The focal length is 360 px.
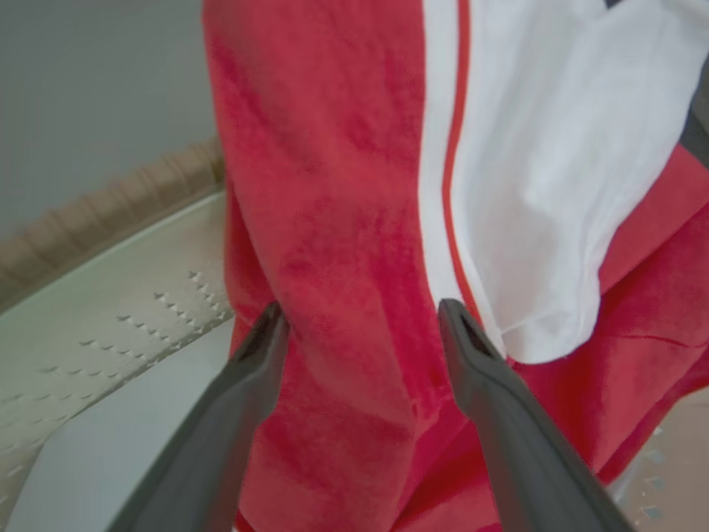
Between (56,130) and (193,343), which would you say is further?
(56,130)

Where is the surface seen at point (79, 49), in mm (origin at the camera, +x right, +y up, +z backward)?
(-192, 152, -249)

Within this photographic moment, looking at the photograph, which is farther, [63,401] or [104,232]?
[63,401]

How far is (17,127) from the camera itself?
225 millimetres

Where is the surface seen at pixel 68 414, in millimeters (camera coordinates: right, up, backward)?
(-124, -65, -150)

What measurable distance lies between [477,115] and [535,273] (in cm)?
5.5

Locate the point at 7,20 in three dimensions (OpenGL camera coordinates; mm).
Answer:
(-238, 169, -238)

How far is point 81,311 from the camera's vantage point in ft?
0.35

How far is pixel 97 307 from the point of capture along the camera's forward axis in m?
0.11

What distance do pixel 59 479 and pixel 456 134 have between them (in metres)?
0.21

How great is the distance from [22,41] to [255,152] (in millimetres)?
274

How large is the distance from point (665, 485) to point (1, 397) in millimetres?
263

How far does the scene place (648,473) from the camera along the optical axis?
159mm

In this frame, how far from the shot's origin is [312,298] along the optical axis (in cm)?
10.1

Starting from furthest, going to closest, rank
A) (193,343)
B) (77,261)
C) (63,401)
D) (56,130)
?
1. (56,130)
2. (193,343)
3. (63,401)
4. (77,261)

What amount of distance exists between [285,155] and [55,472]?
168 mm

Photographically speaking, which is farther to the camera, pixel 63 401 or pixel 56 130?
pixel 56 130

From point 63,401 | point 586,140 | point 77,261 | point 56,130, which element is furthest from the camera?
point 56,130

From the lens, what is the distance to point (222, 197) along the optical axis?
108 millimetres

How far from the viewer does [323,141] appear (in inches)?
3.80

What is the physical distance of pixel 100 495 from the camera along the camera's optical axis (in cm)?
14.5

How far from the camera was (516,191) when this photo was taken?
4.60 inches

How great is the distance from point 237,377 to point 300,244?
4.0 centimetres
